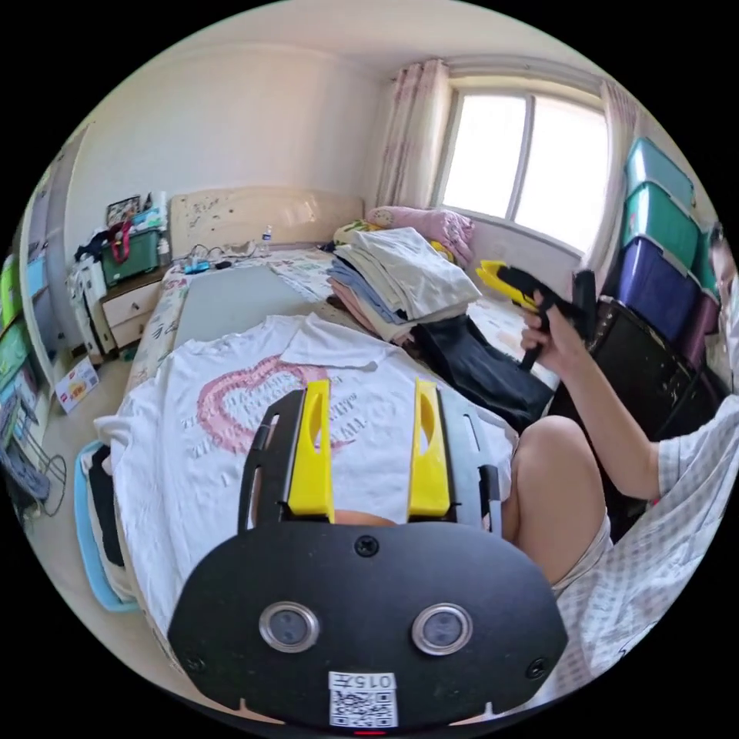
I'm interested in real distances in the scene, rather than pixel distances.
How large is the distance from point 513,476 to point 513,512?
2.69 inches

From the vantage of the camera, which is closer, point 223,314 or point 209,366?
point 209,366

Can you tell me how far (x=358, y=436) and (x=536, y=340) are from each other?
31.7 cm

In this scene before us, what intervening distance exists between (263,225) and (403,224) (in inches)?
52.80

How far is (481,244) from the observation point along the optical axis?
57.81 inches

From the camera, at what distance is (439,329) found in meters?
0.577

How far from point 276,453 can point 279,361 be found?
0.417 m

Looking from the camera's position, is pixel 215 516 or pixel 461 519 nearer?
pixel 461 519

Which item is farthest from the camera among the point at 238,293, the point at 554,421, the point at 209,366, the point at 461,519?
the point at 238,293

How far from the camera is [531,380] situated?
0.541 metres

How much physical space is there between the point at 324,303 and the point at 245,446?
0.614 meters

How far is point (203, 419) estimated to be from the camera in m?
0.295

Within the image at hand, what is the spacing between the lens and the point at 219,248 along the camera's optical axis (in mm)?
1158

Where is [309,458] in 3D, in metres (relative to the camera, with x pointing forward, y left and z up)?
(0.075, 0.024, -0.030)

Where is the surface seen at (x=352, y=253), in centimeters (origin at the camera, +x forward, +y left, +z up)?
(65.5, 6.8, 41.4)

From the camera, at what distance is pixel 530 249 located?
1212 millimetres

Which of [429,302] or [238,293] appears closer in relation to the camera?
[429,302]

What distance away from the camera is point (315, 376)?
42.7 cm

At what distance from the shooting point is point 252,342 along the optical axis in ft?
1.636

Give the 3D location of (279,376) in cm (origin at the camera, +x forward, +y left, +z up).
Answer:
(41.1, 18.8, 0.2)

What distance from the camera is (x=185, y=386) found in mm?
344

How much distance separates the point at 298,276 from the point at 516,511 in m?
1.269

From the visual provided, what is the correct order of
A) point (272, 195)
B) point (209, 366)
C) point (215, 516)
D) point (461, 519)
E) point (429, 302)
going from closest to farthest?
point (461, 519) → point (215, 516) → point (209, 366) → point (429, 302) → point (272, 195)
